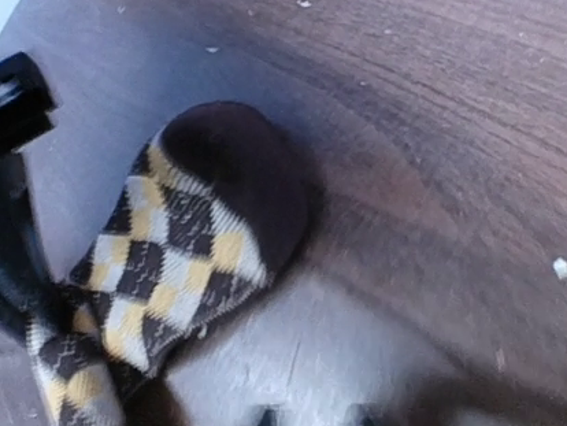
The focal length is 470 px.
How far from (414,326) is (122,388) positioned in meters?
0.105

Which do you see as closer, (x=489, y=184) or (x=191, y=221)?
(x=489, y=184)

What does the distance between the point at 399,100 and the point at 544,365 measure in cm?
8.4

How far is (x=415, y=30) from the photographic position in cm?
13.4

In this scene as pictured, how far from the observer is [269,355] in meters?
0.134

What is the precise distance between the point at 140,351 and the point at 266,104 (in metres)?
0.098

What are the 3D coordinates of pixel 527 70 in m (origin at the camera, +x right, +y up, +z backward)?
(0.066, 0.038, -0.109)

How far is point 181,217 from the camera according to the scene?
160 millimetres

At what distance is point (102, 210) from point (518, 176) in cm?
18.0

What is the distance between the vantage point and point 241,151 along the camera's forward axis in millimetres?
153

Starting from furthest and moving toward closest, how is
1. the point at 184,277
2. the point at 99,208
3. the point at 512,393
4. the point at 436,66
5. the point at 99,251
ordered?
the point at 99,208
the point at 99,251
the point at 184,277
the point at 436,66
the point at 512,393

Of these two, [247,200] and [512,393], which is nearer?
[512,393]

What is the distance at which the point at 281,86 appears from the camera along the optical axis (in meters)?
0.162

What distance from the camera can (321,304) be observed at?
0.128 m

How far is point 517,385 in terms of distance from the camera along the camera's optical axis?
91 millimetres

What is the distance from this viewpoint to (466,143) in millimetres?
115

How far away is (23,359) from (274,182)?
0.616ft

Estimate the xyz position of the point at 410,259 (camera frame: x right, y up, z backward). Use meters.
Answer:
(0.032, -0.012, -0.117)

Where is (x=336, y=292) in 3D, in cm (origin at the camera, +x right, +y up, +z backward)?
(1.4, -2.2, -12.7)

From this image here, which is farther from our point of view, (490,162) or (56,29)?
(56,29)

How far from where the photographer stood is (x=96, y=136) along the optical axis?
0.239 m

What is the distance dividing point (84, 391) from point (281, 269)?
80mm

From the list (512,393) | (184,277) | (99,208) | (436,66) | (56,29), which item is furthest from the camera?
(56,29)
